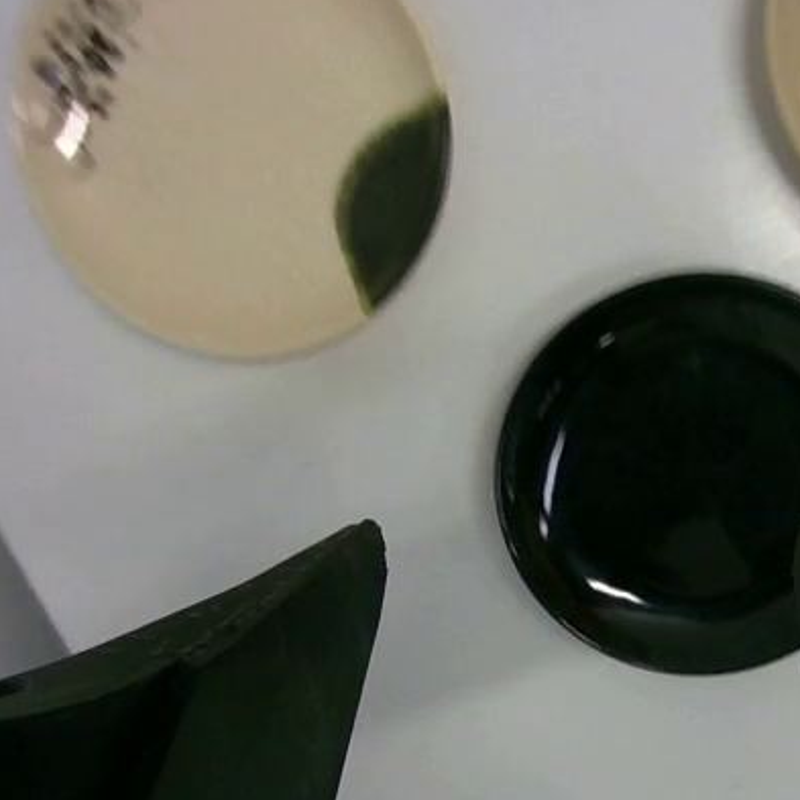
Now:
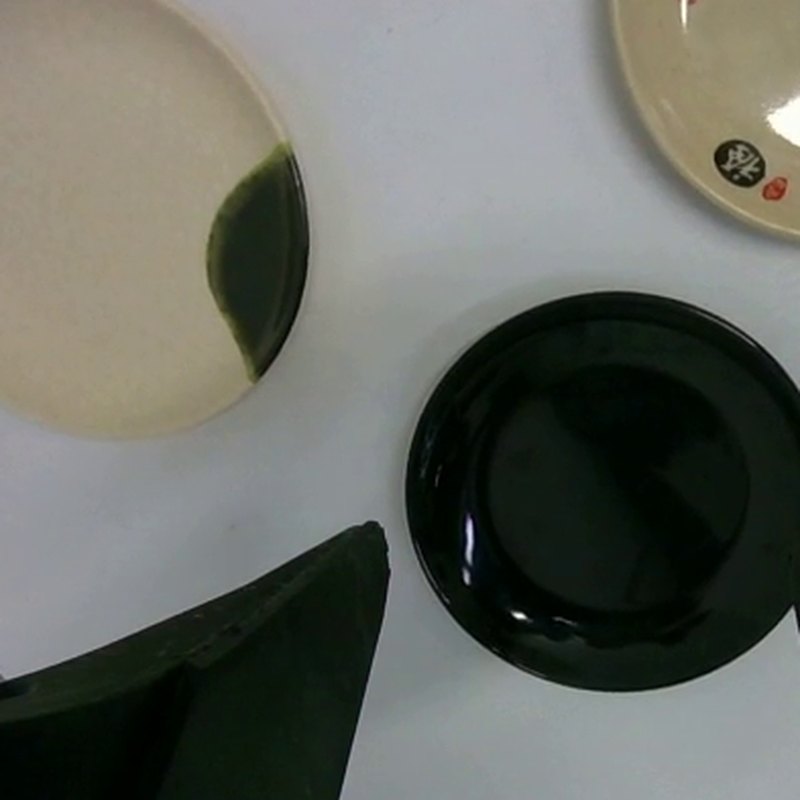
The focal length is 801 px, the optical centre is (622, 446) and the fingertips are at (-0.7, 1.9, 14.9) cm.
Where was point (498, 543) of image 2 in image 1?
[576, 511]
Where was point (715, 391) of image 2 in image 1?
out of view
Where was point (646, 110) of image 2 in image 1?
[786, 110]
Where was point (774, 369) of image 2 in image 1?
out of view
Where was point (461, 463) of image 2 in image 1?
[555, 420]
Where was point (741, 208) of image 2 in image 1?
out of view
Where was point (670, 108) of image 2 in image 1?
out of view
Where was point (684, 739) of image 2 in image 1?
[734, 735]
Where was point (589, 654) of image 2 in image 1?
[655, 633]
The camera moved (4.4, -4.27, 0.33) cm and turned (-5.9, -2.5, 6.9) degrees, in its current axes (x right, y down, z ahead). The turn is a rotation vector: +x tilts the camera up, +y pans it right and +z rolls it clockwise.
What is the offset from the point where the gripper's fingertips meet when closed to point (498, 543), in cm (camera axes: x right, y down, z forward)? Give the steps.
Match in image 1: (576, 511)
Lens distortion: small
Without the rotation = (576, 511) rotated by (5.9, 2.5, -6.9) degrees = (614, 431)
Shift in x = 614 - 498 = 116 px
Pixels from centre = 614 - 622 = -8 px
Depth = (focal length * move right - pixels from centre * move ahead) / shift = (801 * 4.4 - (-8) * 0.33) / 116 = (3524.4 - (-2.64)) / 116 = 3527.04 / 116 = 30.4 cm
Right of the camera = (x - centre x) * depth / focal length = (498 - 622) * 30.4 / 801 = -4.7 cm
Down from the camera = (y - centre y) * depth / focal length = (543 - 446) * 30.4 / 801 = 3.7 cm
From the fingertips = (right, down, depth) - fingertips = (-4.7, 3.7, 30.4) - (-0.7, 1.9, 14.9) = (-4.0, 1.8, 15.5) cm
If I closed now, would that point be between the fingertips? no
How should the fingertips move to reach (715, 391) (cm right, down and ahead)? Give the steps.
Match in image 1: out of view, so can't triangulate
Depth ~ 27.7 cm
Right of the camera = (x - centre x) * depth / focal length = (715 - 622) * 27.7 / 801 = 3.2 cm
Down from the camera = (y - centre y) * depth / focal length = (391 - 446) * 27.7 / 801 = -1.9 cm
From the fingertips = (right, down, depth) - fingertips = (3.2, -1.9, 27.7) - (-0.7, 1.9, 14.9) = (3.9, -3.8, 12.8) cm
If I closed now, would that point be between the fingertips? no
